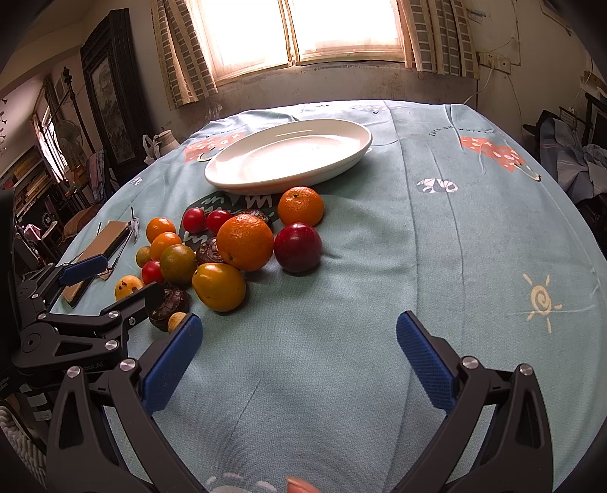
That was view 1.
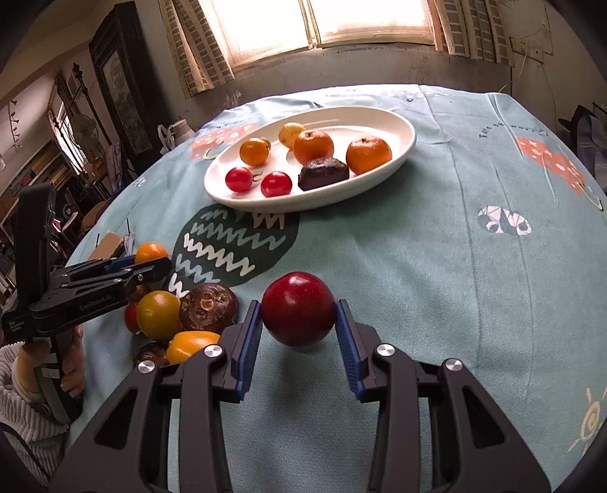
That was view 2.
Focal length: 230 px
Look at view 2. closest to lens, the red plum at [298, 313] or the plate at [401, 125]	the red plum
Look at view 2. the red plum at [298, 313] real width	37 mm
